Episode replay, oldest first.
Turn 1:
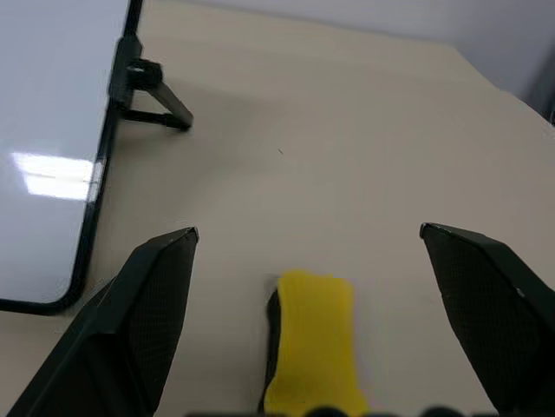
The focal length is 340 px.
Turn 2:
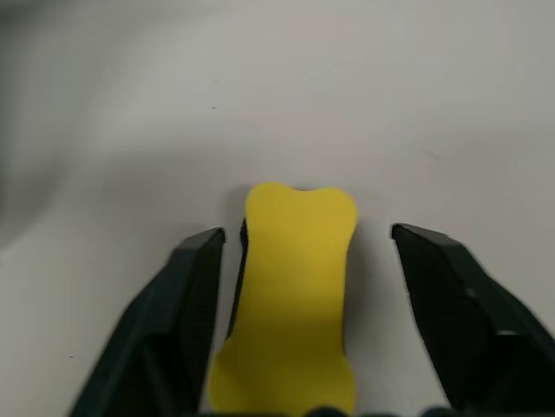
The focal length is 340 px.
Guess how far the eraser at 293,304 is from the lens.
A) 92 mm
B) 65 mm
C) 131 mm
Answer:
A
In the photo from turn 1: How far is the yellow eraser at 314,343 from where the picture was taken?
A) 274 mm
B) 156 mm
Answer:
B
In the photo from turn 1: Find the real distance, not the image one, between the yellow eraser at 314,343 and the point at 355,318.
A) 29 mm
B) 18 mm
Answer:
A
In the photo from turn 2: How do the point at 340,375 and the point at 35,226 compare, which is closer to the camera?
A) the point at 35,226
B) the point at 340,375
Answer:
B
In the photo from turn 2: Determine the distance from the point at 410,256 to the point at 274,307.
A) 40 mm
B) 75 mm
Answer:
A
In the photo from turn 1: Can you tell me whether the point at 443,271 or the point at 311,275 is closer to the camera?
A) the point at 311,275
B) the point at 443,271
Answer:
B
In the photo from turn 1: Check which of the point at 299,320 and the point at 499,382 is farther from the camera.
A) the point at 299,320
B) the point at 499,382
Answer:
A
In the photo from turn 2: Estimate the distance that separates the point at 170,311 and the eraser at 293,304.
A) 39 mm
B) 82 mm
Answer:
A
